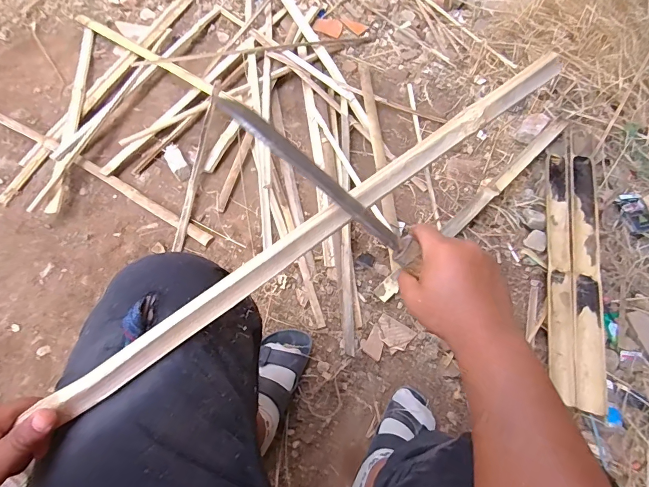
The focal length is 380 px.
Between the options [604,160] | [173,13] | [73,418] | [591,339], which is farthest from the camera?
[173,13]

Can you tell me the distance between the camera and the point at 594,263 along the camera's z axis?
0.839 metres

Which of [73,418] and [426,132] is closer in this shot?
[73,418]

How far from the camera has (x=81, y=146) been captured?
1.004 m

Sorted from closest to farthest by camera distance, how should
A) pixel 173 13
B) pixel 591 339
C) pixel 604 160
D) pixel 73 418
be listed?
pixel 73 418 → pixel 591 339 → pixel 604 160 → pixel 173 13

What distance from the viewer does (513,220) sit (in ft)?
3.147

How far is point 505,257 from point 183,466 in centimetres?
81.4

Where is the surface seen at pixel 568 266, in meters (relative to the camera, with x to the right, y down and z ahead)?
(0.563, 0.054, 0.841)

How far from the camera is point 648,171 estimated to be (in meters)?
1.006

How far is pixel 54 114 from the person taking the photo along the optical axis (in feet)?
3.745

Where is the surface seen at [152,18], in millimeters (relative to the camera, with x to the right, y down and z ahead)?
(-577, -764, 1348)

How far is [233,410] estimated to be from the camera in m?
0.396

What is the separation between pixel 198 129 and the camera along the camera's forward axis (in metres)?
1.103

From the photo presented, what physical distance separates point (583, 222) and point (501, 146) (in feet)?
1.060

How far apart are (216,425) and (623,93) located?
54.87 inches

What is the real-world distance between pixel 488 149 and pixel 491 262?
0.871 meters

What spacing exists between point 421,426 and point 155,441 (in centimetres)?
48.8

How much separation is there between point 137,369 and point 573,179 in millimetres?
1063

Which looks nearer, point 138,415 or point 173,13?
point 138,415

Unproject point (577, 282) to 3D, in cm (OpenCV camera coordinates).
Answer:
(57.3, 8.9, 82.5)

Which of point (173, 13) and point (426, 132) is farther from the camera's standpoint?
point (173, 13)

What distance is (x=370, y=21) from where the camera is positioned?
132.9 centimetres

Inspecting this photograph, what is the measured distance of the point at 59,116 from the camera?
1.140 metres
